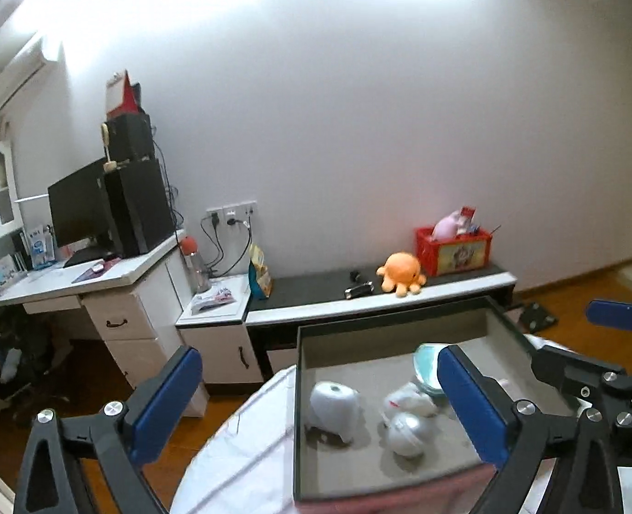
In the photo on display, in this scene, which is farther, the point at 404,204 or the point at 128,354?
the point at 404,204

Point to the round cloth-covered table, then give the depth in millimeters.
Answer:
(241, 478), 211 millimeters

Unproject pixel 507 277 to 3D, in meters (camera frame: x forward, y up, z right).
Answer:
(1.037, -0.085, 0.841)

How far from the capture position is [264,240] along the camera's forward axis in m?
1.31

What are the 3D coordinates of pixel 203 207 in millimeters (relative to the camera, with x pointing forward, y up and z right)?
(1235, 234, -521)

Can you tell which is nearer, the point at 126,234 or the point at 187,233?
the point at 126,234

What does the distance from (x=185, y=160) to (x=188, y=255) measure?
0.44 metres

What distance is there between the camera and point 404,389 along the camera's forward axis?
247mm

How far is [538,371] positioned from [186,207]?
1.37 m

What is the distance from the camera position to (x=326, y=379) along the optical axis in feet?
1.10

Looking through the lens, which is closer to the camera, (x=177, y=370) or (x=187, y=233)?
(x=177, y=370)

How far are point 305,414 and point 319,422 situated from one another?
0.02 metres

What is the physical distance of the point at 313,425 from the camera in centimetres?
25.5

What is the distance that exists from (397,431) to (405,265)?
90.3cm

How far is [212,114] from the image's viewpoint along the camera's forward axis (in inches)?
42.71

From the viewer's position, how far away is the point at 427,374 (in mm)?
276

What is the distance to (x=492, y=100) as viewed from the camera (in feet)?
3.54

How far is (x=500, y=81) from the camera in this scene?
103.7 cm
